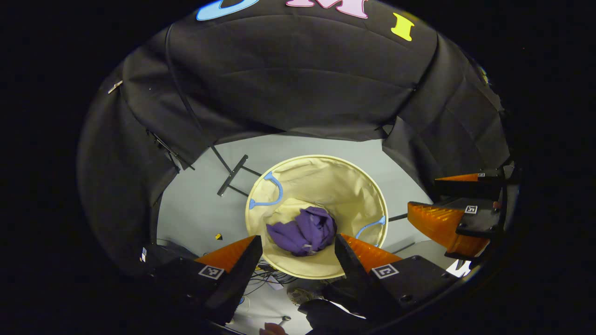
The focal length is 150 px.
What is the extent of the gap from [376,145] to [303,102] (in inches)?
27.20

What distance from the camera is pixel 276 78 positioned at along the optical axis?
0.514 meters

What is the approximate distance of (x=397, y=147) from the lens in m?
0.953

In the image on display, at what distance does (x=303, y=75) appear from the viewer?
0.509 meters

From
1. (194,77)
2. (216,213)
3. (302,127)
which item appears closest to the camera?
(194,77)

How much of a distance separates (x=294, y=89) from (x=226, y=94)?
0.316 m

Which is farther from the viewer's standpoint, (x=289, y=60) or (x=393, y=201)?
(x=393, y=201)

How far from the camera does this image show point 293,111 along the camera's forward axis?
2.378 ft

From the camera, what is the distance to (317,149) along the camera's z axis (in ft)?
3.073

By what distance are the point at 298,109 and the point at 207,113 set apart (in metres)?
0.482

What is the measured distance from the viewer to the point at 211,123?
69.1cm

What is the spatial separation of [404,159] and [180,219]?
5.407 ft

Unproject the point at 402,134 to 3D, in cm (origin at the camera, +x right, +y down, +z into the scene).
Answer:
(77.7, -28.9, 87.2)

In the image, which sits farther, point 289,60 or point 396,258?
point 289,60

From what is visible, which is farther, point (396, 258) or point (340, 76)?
point (340, 76)

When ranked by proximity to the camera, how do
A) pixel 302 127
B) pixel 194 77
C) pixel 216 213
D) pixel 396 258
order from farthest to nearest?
pixel 302 127, pixel 216 213, pixel 194 77, pixel 396 258

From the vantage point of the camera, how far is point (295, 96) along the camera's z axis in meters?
0.627

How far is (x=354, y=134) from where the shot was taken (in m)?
0.941

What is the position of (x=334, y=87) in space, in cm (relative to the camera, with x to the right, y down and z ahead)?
(17.3, -43.3, 59.0)

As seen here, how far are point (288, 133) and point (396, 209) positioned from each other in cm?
98.7

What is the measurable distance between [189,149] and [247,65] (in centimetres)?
68.1

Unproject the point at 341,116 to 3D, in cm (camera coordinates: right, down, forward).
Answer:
(25.3, -34.6, 79.6)

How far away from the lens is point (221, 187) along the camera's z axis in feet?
2.513
